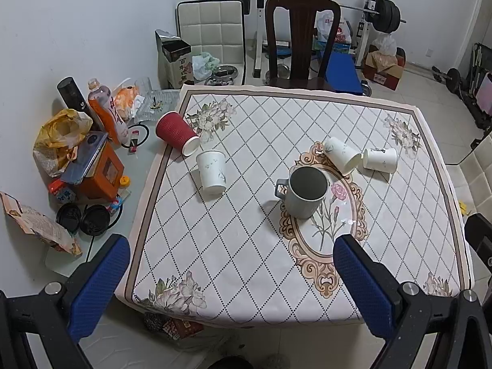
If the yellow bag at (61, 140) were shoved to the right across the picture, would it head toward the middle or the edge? the middle
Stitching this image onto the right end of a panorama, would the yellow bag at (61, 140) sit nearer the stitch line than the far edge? yes
